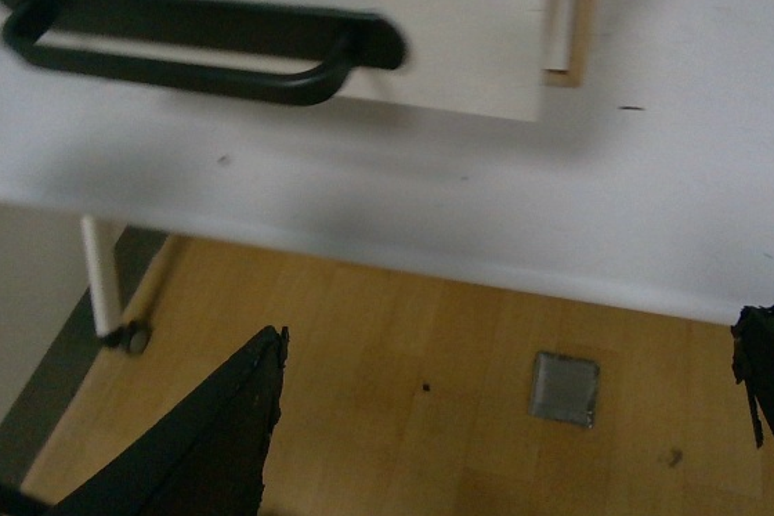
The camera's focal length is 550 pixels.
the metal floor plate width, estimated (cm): 11.7
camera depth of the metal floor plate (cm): 104.2
